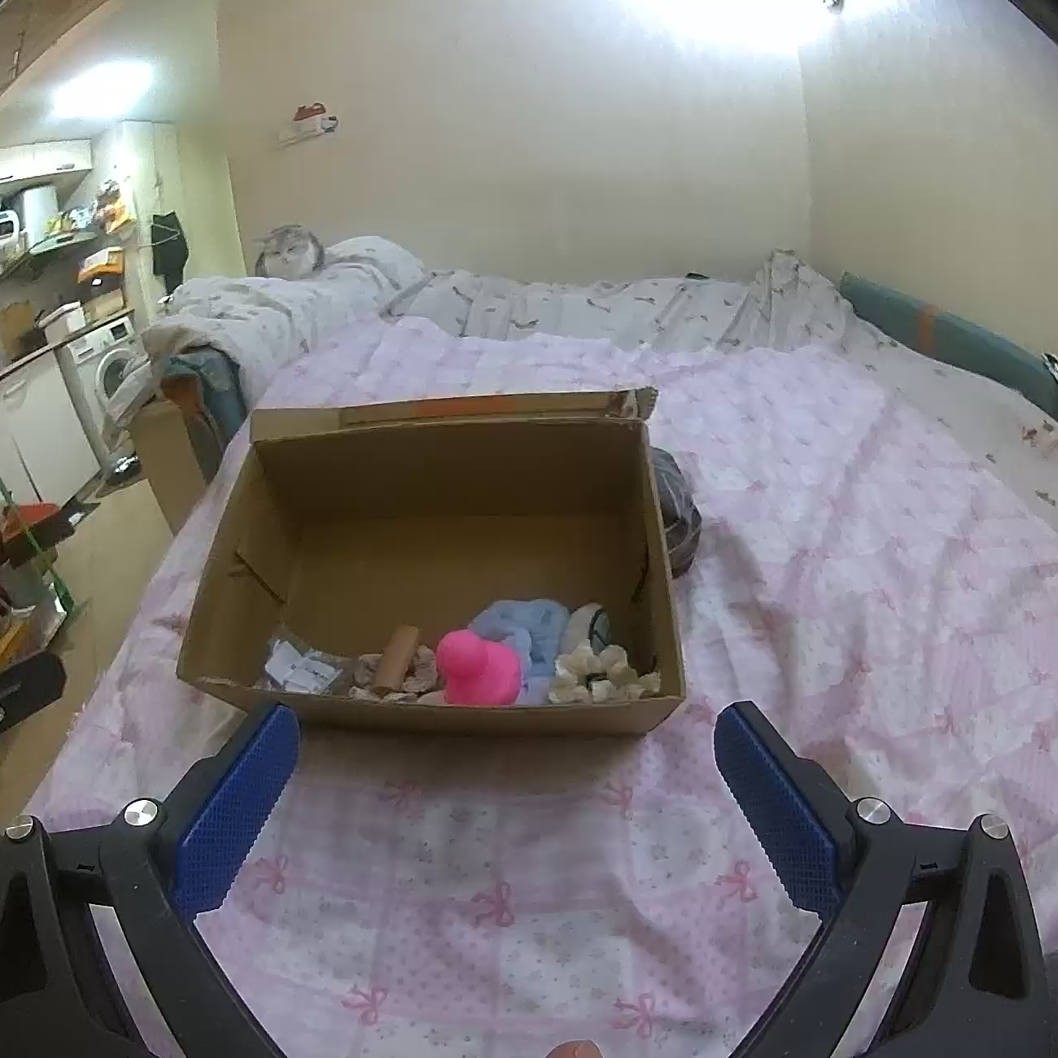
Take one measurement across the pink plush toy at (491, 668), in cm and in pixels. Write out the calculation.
Physical span ≈ 4.6 cm
Edges: (437, 668), (521, 668)
Span in pixels = 521 - 437 = 84 px
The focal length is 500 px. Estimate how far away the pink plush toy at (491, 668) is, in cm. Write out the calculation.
Depth = focal length × physical span / span in pixels = 500 × 4.6 / 84 = 27.4 cm
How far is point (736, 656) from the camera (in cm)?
33.5
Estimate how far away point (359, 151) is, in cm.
122.5
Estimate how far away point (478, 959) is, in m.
0.191
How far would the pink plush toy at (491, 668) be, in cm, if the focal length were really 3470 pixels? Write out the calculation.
Depth = focal length × physical span / span in pixels = 3470 × 4.6 / 84 = 190.0 cm
